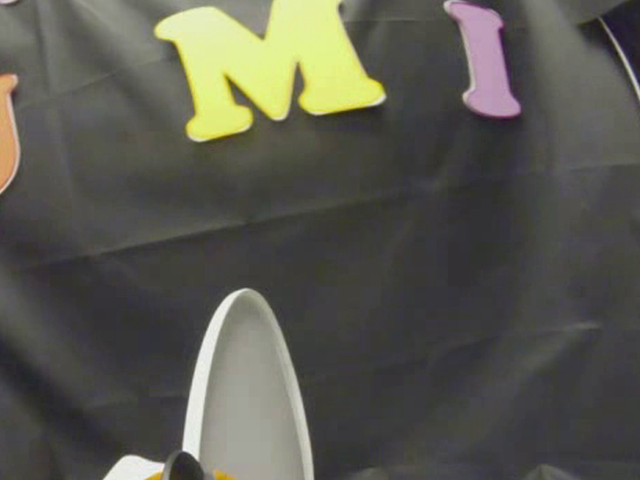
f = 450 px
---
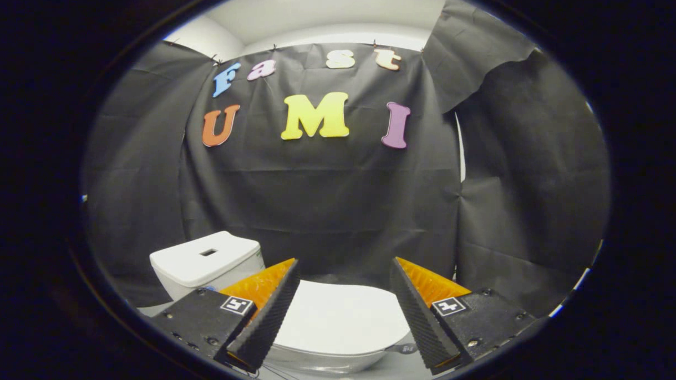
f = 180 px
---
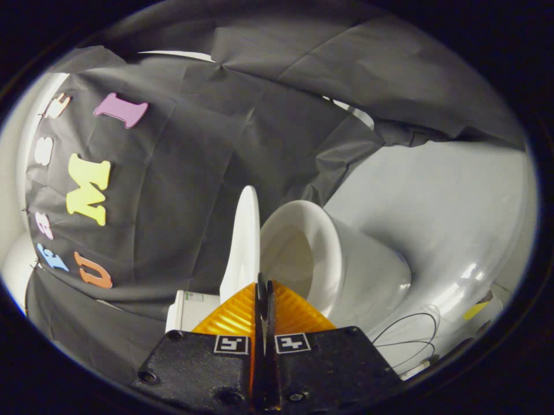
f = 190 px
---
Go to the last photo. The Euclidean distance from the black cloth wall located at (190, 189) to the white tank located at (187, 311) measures 67.3 centimeters.
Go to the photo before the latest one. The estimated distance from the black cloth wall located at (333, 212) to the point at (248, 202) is 56.1 centimeters.
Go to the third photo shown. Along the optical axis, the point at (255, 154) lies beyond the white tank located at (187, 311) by 48.2 centimeters.
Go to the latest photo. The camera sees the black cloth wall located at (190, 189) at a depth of 88.4 centimeters.
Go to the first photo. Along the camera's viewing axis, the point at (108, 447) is 95.7 centimeters out.
